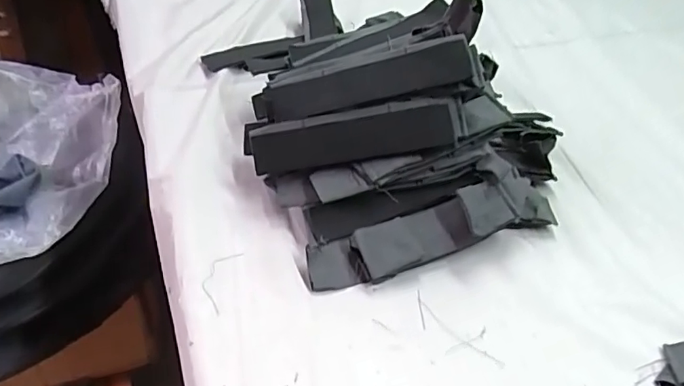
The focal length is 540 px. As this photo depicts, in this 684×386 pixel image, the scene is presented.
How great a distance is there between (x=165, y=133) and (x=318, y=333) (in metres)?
0.32

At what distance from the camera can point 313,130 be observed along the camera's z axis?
0.50 metres

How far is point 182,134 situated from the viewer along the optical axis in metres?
0.62

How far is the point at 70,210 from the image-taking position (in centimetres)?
81.2

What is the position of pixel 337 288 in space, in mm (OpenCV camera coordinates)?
(-4, 81, 457)

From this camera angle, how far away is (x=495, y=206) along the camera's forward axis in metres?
0.49

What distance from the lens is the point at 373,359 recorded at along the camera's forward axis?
1.336 ft

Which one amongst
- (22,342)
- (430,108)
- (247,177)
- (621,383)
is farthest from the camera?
(22,342)

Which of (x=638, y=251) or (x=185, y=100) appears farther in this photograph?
(x=185, y=100)

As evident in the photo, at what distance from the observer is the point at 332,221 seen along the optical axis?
1.609 feet

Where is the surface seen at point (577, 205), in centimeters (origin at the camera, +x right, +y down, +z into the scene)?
(24.8, 1.3, 56.3)

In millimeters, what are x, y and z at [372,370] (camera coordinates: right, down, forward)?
(23, 133, 400)

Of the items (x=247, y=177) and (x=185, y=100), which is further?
(x=185, y=100)

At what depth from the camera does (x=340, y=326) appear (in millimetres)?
427

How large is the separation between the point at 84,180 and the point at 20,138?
0.510 feet

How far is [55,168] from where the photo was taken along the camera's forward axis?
0.90 meters

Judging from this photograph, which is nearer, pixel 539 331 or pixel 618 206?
pixel 539 331

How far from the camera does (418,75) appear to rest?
489mm

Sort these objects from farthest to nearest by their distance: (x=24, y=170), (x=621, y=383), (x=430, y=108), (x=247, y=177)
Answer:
(x=24, y=170) → (x=247, y=177) → (x=430, y=108) → (x=621, y=383)

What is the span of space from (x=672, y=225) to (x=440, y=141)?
0.930 ft

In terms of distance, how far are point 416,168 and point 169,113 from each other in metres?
0.32

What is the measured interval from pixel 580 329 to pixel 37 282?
0.72m

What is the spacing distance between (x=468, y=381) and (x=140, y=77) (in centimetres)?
55.1
